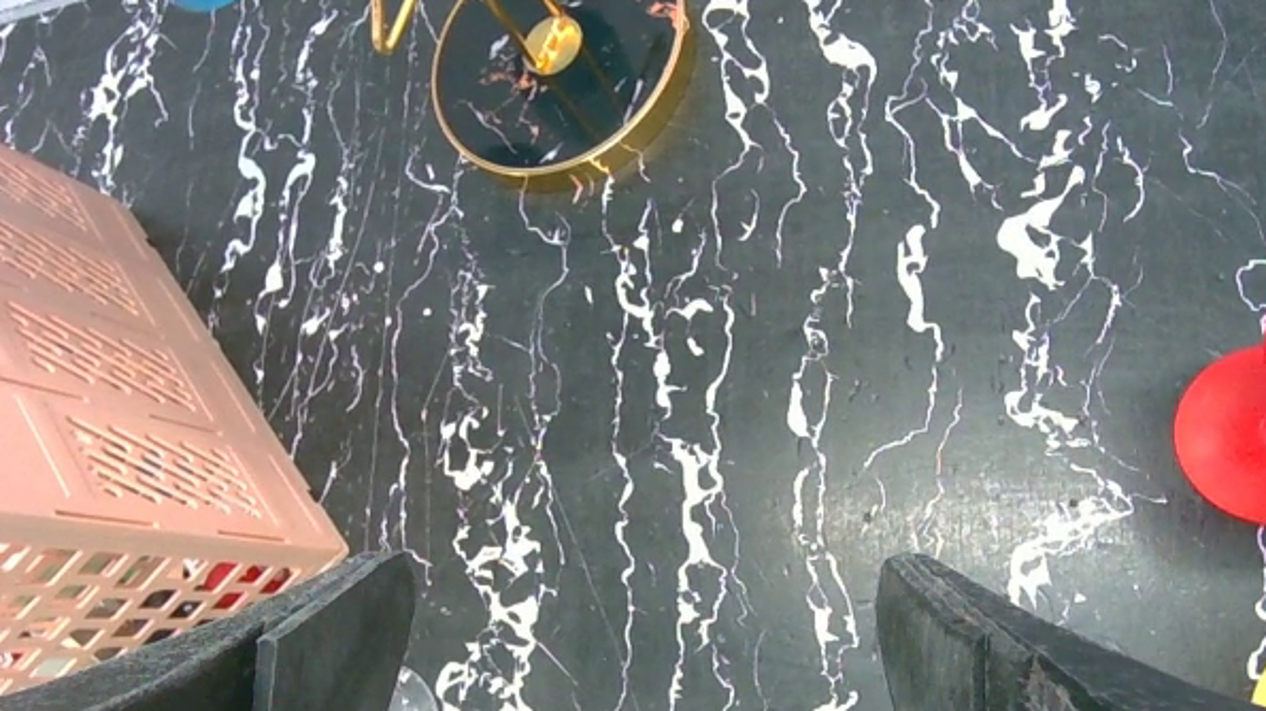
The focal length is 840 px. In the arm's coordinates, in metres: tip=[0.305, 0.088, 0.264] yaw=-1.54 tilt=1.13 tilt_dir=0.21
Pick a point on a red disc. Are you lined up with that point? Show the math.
Red disc: pixel (1256, 467)
Where the gripper would land if it went straight down: (848, 619)
Gap right in the picture ≈ 0.166 m
Gap up in the picture ≈ 0.056 m
Picture right, in the arm's axes = (cos(yaw), sin(yaw)) = (cos(-1.54), sin(-1.54)) = (0.031, -1.000)
Picture up, in the arm's axes = (-sin(yaw), cos(yaw)) = (1.000, 0.031)
Move = gap right × picture right + gap up × picture up = 0.166 × (0.031, -1.000) + 0.056 × (1.000, 0.031) = (0.061, -0.164) m
Goal = tip + move = (0.305, 0.088) + (0.061, -0.164) = (0.366, -0.076) m
Length of the move = √(0.061² + (-0.164)²) = 0.175 m
Lined up (within 0.02 m)? 0.175 ≥ 0.02, so no
